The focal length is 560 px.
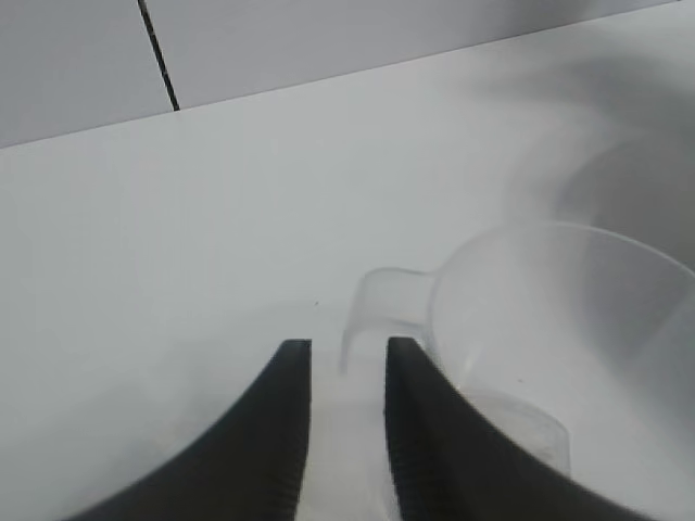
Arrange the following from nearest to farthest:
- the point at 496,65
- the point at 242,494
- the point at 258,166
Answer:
the point at 242,494 < the point at 258,166 < the point at 496,65

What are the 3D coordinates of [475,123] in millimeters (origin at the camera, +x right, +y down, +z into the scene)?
(69, -71, 324)

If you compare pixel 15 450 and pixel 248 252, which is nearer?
pixel 15 450

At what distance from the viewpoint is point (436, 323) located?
21.1 centimetres

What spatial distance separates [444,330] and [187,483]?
14.9cm

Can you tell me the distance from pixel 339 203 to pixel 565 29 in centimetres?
25.6

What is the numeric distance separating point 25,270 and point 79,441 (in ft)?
0.343

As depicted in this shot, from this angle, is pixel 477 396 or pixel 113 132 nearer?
pixel 477 396

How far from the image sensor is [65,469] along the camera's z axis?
186 millimetres

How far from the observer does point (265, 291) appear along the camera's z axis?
0.777ft

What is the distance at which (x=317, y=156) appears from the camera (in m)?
0.312

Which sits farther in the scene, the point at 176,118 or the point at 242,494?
the point at 176,118

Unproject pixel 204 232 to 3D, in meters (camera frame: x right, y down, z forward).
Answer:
(-0.072, -0.007, 0.269)

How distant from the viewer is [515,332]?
0.684 feet

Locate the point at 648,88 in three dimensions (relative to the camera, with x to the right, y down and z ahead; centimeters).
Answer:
(17.5, -9.4, 33.7)

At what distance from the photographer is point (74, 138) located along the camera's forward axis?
0.348m

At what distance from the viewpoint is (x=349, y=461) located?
179mm

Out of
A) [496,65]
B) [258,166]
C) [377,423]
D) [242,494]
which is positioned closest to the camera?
[242,494]

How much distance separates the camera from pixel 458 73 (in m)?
0.376

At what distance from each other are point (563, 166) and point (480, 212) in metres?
0.057

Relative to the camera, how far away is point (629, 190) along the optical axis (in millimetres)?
264

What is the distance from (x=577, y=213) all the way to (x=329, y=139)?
14.3 centimetres

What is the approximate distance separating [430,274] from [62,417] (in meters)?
0.147
